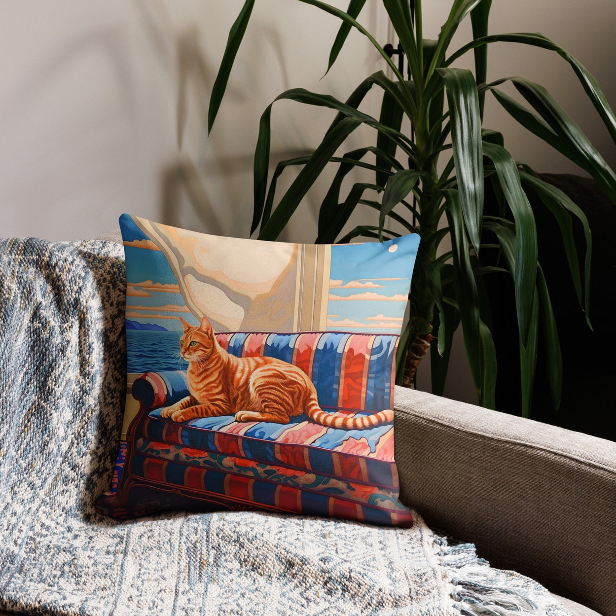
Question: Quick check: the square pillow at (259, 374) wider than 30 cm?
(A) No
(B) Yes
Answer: (B)

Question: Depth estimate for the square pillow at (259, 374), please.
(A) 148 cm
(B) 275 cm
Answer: (A)

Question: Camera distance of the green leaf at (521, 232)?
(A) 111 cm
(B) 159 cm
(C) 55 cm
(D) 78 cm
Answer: (B)

